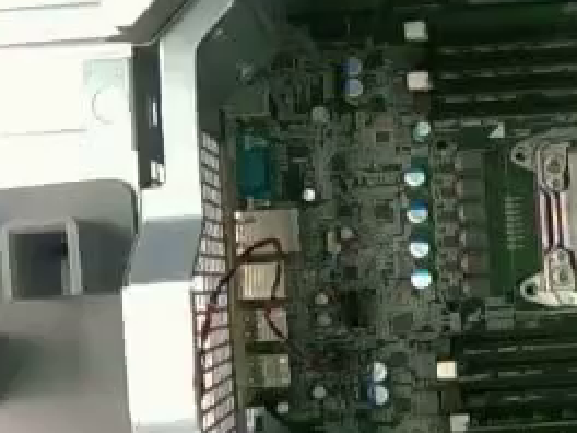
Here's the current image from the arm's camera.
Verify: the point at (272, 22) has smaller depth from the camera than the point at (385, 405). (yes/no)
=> Yes
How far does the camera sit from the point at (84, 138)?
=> 39.4 cm
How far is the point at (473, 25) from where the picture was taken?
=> 35.3 cm
